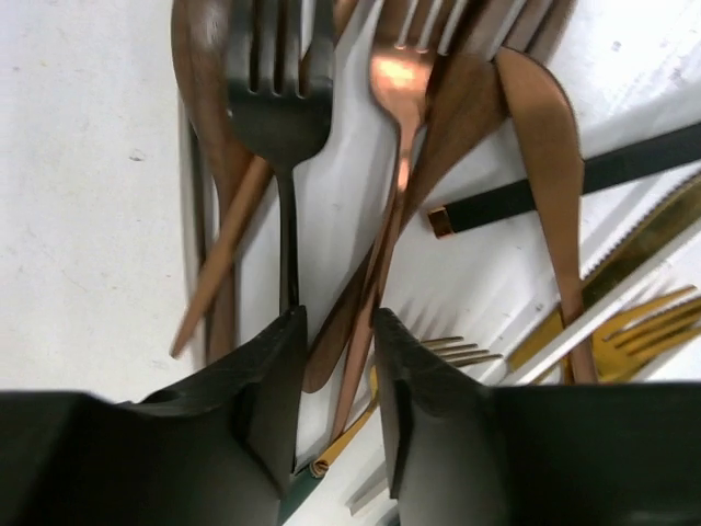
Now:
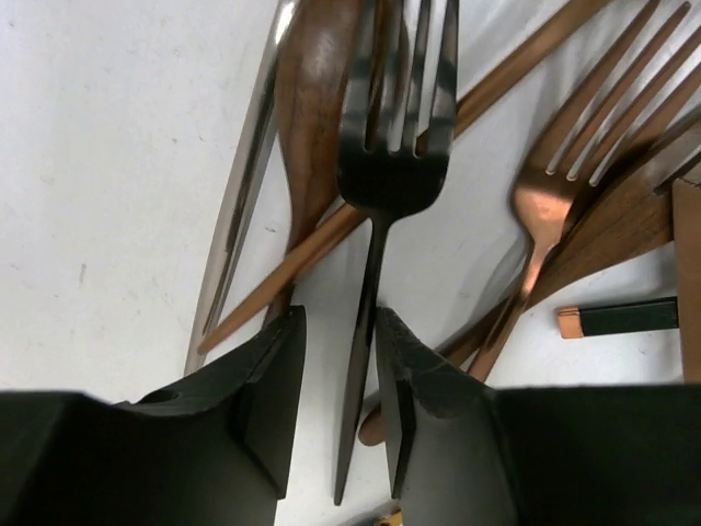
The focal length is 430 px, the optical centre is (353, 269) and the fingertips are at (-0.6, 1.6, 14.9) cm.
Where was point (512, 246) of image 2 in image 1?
[379, 137]
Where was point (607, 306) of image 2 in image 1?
[467, 197]
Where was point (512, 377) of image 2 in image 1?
[403, 290]
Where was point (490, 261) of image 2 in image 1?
[362, 160]
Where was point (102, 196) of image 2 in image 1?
out of view
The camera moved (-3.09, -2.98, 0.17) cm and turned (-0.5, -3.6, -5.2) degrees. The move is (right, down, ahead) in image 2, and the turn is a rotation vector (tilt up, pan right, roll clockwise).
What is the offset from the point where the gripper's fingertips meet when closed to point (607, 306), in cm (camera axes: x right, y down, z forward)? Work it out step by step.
Match in image 1: (467, 197)
Lens distortion: small
With the camera's turn undone = (467, 197) rotated by (0.5, 3.6, 5.2) degrees = (503, 204)
Disparity in x = 503 - 607 = -104 px
Pixels from centre = 503 - 353 = 150 px
Depth = (focal length * move right - pixels from centre * move ahead) / disparity = (430 * (-3.09) - 150 * 0.17) / (-104) = (-1328.7 - 25.5) / (-104) = -1354.2 / (-104) = 13.0 cm
Right of the camera = (x - centre x) * depth / focal length = (607 - 353) * 13.0 / 430 = 7.7 cm
Down from the camera = (y - centre y) * depth / focal length = (306 - 269) * 13.0 / 430 = 1.1 cm
Offset = (right, down, depth) - fingertips = (7.7, 1.1, 13.0) - (-0.6, 1.6, 14.9) = (8.3, -0.5, -1.9) cm
Between the fingers? no
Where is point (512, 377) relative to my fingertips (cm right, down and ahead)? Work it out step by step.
Match in image 1: (403, 290)
Lens distortion: small
With the camera's turn undone = (403, 290) rotated by (0.5, 3.6, 5.2) degrees = (429, 292)
Disparity in y = 292 - 377 = -85 px
Pixels from centre = 292 - 269 = 23 px
Depth = (focal length * move down - pixels from centre * move ahead) / disparity = (430 * (-2.98) - 23 * 0.17) / (-85) = (-1281.4 - 3.91) / (-85) = -1285.31 / (-85) = 15.1 cm
Right of the camera = (x - centre x) * depth / focal length = (512 - 353) * 15.1 / 430 = 5.6 cm
Down from the camera = (y - centre y) * depth / focal length = (377 - 269) * 15.1 / 430 = 3.8 cm
Offset = (right, down, depth) - fingertips = (5.6, 3.8, 15.1) - (-0.6, 1.6, 14.9) = (6.2, 2.2, 0.2) cm
Between the fingers? no
